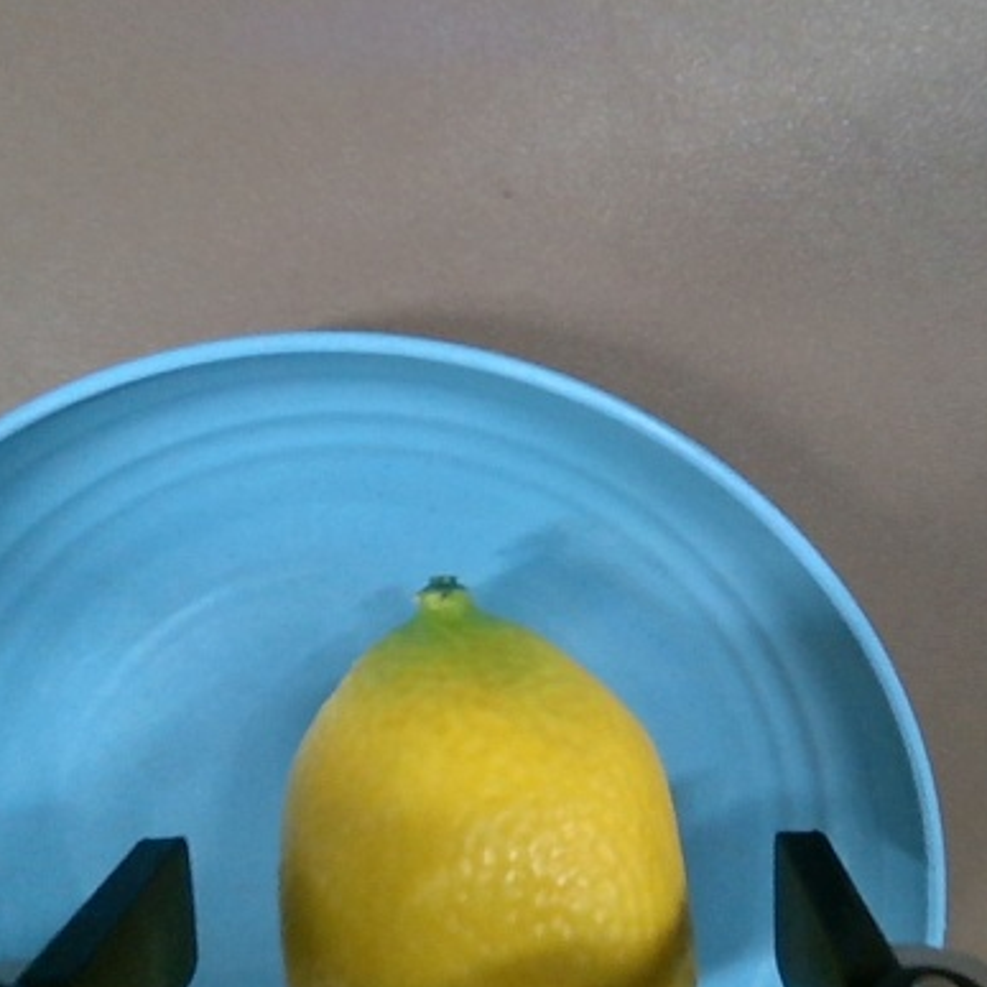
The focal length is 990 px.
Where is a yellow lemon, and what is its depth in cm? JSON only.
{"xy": [488, 870], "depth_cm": 11.9}
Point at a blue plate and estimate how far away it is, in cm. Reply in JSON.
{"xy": [59, 615], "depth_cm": 16.0}
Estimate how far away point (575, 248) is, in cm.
16.7
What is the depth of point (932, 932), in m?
0.156
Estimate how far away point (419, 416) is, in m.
0.151
